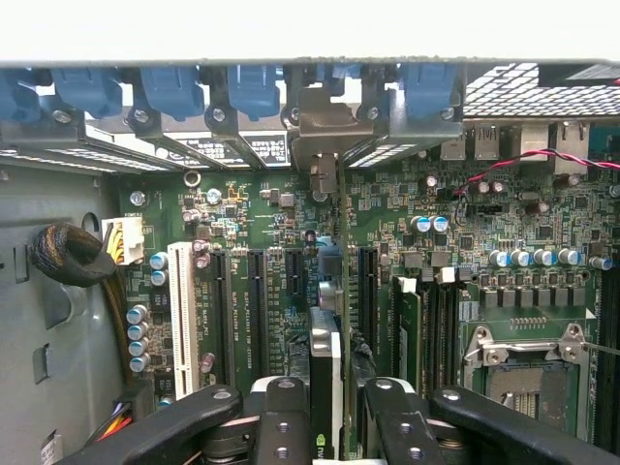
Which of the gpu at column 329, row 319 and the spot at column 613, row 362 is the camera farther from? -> spot at column 613, row 362
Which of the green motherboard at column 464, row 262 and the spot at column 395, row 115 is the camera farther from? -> green motherboard at column 464, row 262
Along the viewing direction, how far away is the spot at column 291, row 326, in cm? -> 21.8
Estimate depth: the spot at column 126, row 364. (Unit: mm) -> 212
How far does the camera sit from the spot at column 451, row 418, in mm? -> 93
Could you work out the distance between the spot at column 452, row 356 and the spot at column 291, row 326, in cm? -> 9.6
